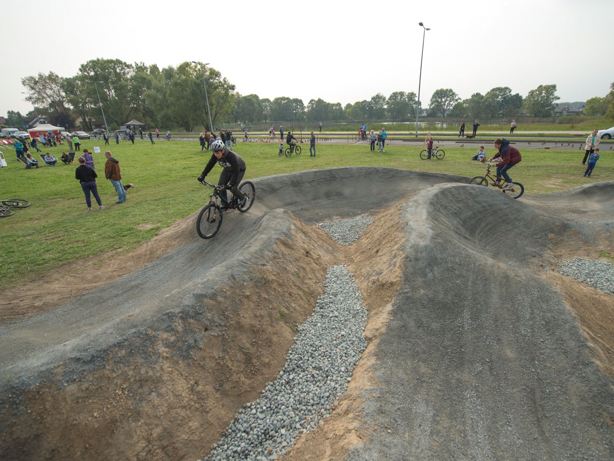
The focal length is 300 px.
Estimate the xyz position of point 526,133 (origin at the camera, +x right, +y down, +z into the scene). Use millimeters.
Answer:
(34778, -15385, 46646)

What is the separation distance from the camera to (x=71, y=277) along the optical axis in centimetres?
878

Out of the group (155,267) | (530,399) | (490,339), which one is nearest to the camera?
(530,399)

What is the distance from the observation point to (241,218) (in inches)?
439

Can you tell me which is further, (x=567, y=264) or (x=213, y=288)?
(x=567, y=264)

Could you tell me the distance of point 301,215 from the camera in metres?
13.9

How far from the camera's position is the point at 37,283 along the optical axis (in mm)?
8445

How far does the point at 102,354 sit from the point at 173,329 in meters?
0.99

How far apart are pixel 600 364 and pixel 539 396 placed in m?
1.47

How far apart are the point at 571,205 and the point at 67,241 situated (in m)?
22.4

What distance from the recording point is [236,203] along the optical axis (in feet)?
35.9

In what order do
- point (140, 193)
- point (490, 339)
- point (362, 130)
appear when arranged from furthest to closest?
point (362, 130) → point (140, 193) → point (490, 339)

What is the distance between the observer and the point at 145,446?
13.4 ft

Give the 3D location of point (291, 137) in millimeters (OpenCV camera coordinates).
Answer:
(-1502, -9442, 30166)

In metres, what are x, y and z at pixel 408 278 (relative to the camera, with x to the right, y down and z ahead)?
(2.35, 1.10, 6.86)

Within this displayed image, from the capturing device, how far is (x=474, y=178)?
16.6 m

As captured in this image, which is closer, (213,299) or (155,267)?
(213,299)

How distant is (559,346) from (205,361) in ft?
21.1

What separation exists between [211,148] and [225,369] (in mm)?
6394

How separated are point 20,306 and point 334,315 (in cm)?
761

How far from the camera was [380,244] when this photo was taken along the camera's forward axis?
9.26 metres

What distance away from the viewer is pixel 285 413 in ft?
15.5

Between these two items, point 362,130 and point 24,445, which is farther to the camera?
point 362,130
